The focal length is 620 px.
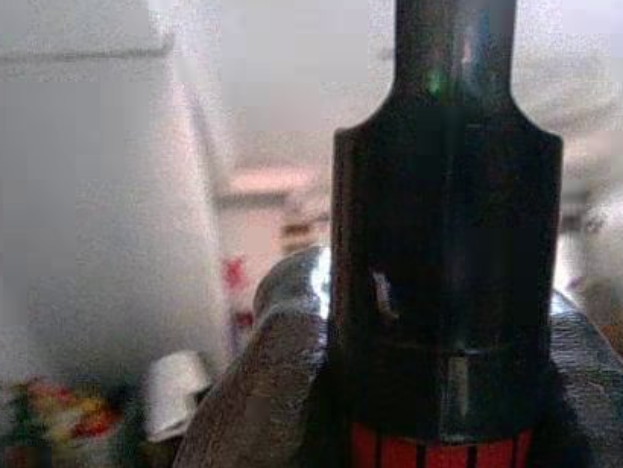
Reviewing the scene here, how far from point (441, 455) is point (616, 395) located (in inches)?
0.70

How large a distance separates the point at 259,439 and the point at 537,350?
0.090ft

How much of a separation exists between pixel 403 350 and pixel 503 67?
0.03m

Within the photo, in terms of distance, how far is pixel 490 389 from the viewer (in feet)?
0.18

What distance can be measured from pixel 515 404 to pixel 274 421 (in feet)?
0.07

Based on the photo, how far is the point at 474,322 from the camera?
0.06 m

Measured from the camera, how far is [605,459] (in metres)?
0.05

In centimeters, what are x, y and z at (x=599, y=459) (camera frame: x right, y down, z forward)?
(2.5, 2.0, 5.2)

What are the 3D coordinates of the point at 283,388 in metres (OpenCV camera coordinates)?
(-0.003, 0.015, 0.059)

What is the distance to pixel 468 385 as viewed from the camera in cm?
5.6

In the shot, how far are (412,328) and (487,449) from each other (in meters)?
0.01

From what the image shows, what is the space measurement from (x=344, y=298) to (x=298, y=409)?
0.01 meters

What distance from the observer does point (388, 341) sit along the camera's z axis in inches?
2.24

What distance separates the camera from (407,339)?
0.06 m

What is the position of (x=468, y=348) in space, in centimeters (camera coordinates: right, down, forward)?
(1.4, 1.1, 5.6)

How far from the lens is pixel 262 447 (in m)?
0.06

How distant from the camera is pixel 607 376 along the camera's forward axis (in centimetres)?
5.8

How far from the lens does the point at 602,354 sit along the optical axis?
6.1cm
